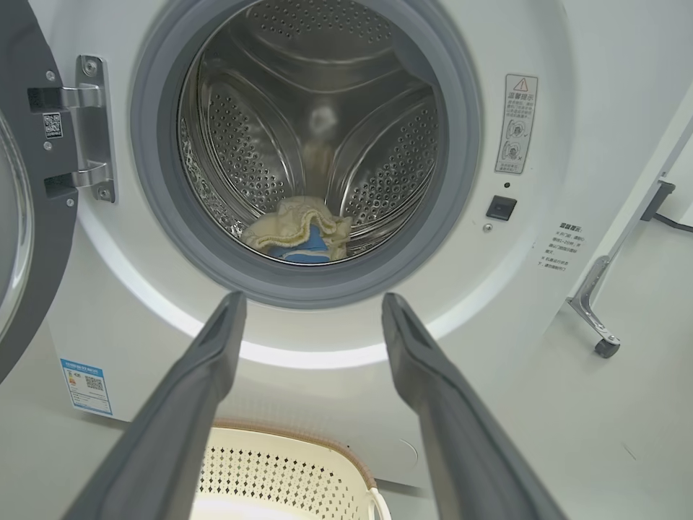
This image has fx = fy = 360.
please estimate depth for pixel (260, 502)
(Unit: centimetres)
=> 48.0 centimetres
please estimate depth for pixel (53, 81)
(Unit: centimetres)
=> 25.0 centimetres
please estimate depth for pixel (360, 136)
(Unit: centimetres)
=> 65.2 centimetres
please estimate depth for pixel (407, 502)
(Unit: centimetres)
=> 55.1 centimetres
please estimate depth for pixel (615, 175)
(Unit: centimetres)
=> 30.9 centimetres
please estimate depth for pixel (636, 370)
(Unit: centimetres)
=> 102.9 centimetres
